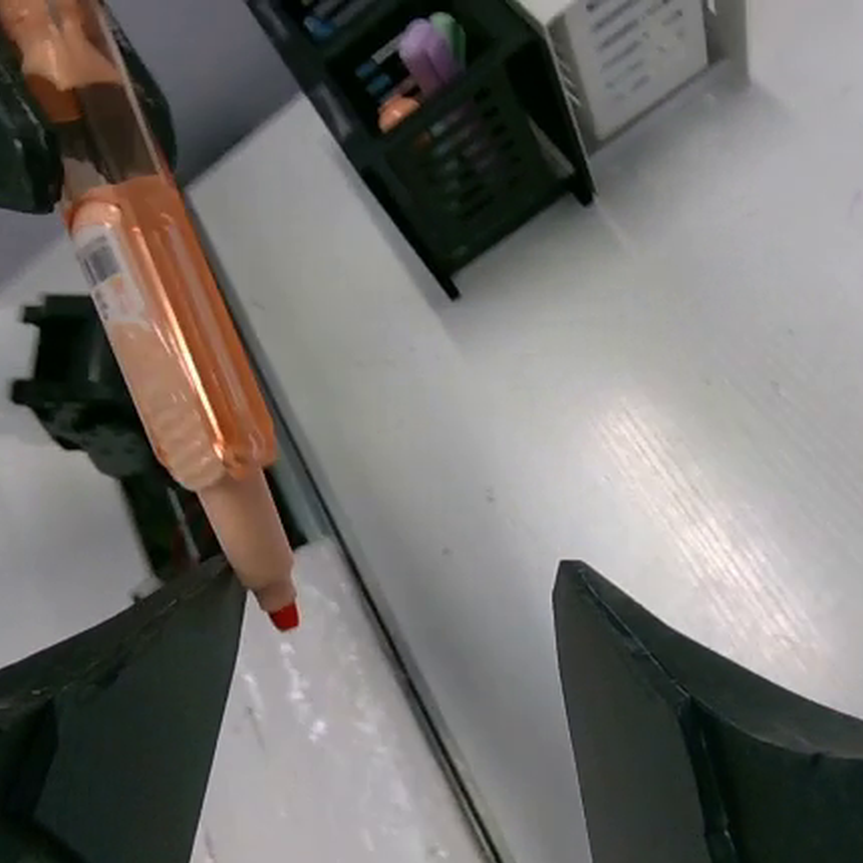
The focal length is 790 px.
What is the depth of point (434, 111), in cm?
38.9
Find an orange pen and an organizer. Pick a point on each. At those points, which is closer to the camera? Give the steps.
Orange pen: pixel (175, 342), depth ~ 12.4 cm
Organizer: pixel (486, 151), depth ~ 43.2 cm
Depths: 12.4 < 43.2
Closer to the camera: orange pen
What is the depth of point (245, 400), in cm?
13.0
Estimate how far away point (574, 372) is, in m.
0.452
